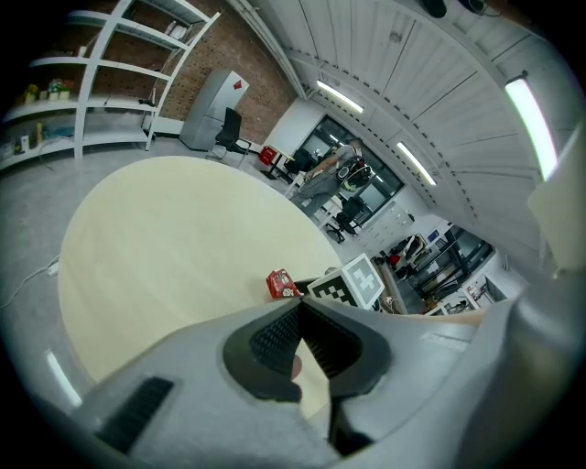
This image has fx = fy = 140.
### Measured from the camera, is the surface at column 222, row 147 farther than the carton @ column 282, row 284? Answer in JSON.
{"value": true}

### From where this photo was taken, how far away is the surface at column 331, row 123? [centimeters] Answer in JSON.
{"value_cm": 385.7}

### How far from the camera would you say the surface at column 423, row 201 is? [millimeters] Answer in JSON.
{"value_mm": 3559}

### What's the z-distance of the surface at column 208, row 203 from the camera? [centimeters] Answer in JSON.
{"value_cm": 40.3}

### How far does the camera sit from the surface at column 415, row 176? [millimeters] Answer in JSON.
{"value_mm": 3216}

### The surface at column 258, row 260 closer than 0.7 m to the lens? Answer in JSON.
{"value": true}

